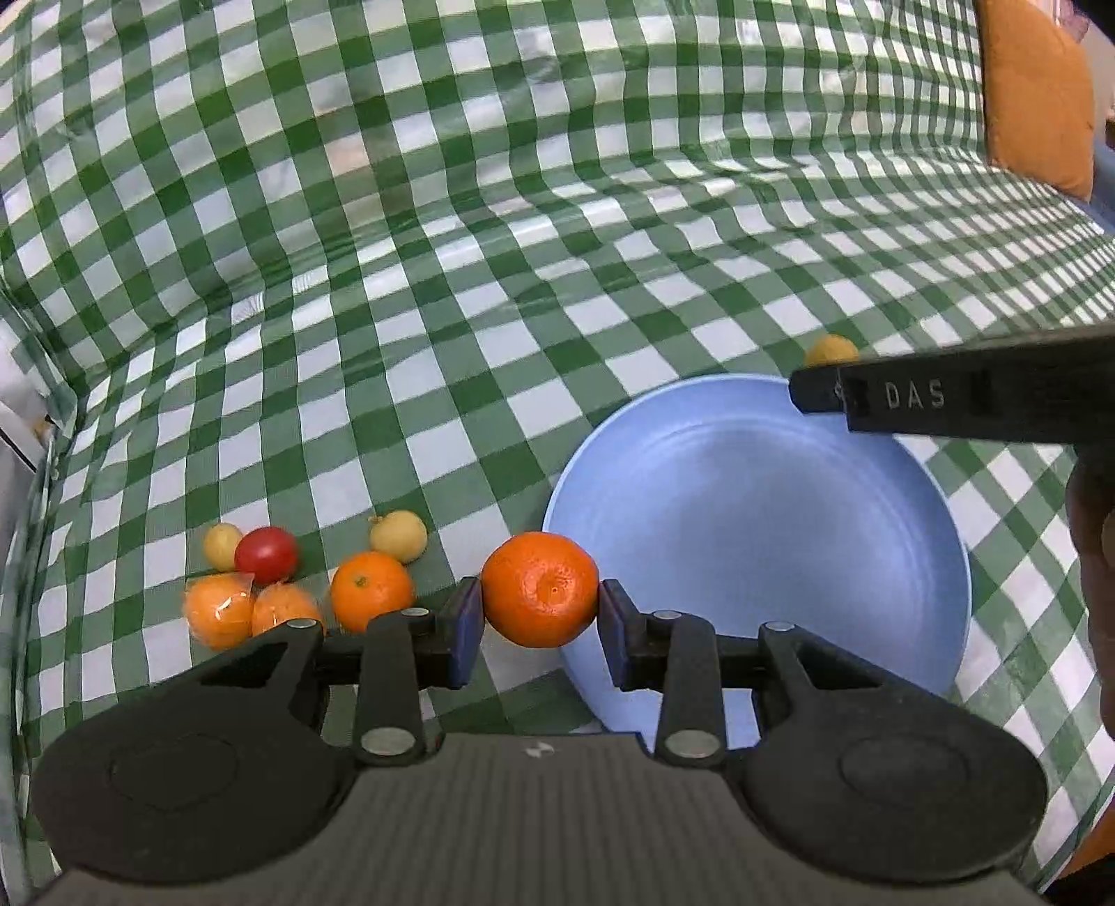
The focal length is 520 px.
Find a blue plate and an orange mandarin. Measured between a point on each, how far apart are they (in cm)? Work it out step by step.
Blue plate: pixel (767, 530), depth ≈ 22.8 cm
Orange mandarin: pixel (541, 589), depth ≈ 13.4 cm
Difference in the image plane ≈ 10.7 cm
Depth difference = 22.8 - 13.4 = 9.4 cm
Straight-line distance = √(difference in the image plane² + depth difference²) = √(10.7² + 9.4²) = 14.2 cm
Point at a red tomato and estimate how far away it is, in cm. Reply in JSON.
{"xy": [267, 555], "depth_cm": 22.4}
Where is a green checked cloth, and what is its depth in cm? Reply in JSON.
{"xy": [488, 279], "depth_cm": 36.1}
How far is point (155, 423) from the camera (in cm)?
31.3
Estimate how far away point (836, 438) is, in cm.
24.1
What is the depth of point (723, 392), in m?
0.256
